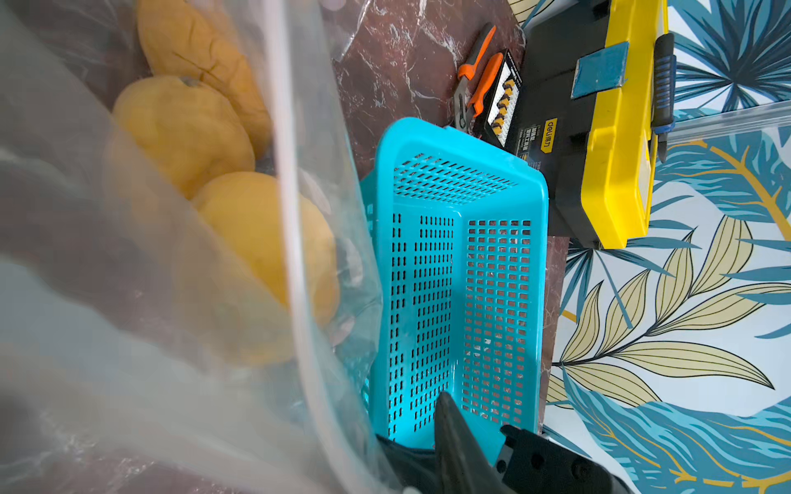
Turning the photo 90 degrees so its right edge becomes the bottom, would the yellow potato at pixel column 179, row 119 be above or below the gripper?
above

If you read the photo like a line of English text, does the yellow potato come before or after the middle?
before

